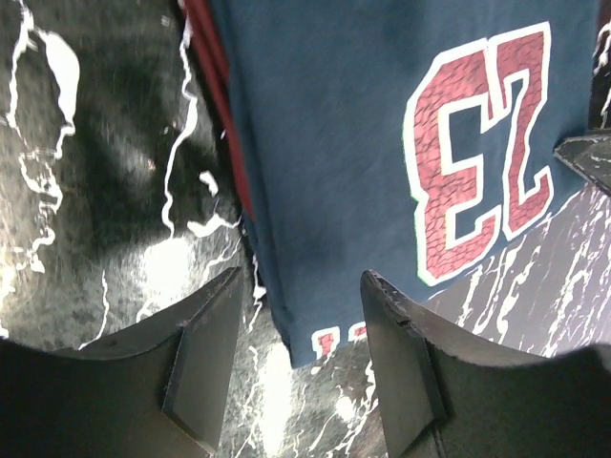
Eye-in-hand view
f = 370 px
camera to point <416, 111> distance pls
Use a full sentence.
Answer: From the viewpoint of this photo, point <416, 111> is 15.5 cm away.
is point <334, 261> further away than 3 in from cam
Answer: yep
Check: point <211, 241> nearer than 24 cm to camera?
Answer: yep
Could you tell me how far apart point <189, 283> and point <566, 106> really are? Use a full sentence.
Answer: The actual distance between point <189, 283> and point <566, 106> is close to 24.1 cm.
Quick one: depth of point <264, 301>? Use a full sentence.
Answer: From where the picture was taken, point <264, 301> is about 20.6 cm away.
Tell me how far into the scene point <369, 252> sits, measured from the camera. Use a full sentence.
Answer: Relative to the camera, point <369, 252> sits at a depth of 16.8 cm.
